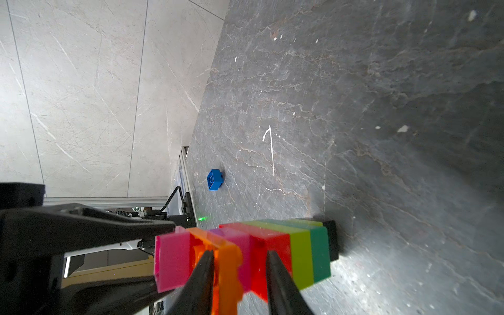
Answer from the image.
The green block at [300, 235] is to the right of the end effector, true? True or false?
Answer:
True
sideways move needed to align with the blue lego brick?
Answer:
Left by 6.3 cm
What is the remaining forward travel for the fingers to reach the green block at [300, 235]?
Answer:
2.8 cm
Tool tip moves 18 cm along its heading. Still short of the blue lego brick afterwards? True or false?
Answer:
True
